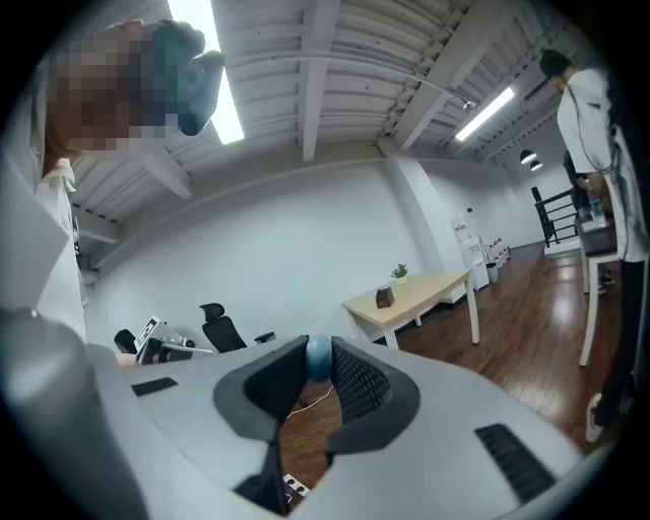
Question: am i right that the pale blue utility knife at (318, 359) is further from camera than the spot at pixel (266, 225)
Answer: no

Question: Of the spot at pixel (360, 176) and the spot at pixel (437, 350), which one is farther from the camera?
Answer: the spot at pixel (360, 176)

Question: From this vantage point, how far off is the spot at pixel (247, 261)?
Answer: around 1.56 metres

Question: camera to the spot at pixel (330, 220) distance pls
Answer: around 1.70 metres

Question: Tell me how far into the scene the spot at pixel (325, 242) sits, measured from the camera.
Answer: around 1.67 metres

